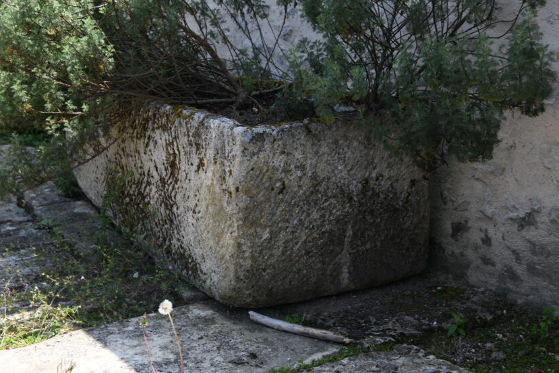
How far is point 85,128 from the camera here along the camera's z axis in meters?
3.28

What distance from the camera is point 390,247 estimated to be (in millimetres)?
2936

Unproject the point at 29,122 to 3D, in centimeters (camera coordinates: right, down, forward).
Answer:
(-140, -36, 355)

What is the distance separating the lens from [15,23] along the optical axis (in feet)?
9.66

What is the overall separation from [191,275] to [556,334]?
1586 millimetres

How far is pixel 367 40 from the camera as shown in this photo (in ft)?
8.79

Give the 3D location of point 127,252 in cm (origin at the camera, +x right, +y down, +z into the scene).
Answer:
(-80, 34, 332)

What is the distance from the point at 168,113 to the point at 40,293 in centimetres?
100

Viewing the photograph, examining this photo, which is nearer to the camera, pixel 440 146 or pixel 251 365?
pixel 251 365

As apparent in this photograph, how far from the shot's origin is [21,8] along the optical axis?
9.61 ft

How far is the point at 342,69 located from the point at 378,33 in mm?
234

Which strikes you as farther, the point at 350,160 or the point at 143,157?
the point at 143,157

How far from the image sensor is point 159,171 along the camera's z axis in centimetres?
314

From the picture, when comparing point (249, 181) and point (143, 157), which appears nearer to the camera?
point (249, 181)

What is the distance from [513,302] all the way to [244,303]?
1.17 meters

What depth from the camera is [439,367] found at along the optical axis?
7.46 feet

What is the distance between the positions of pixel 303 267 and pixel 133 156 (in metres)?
1.20

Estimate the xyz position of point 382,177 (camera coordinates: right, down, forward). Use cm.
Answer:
(46, -4, 283)

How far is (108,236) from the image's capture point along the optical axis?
3638 mm

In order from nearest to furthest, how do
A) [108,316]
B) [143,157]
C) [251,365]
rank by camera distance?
[251,365]
[108,316]
[143,157]

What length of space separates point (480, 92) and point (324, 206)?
818mm

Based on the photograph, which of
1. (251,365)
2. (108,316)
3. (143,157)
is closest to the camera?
(251,365)

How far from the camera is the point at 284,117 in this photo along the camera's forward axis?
2.86 meters
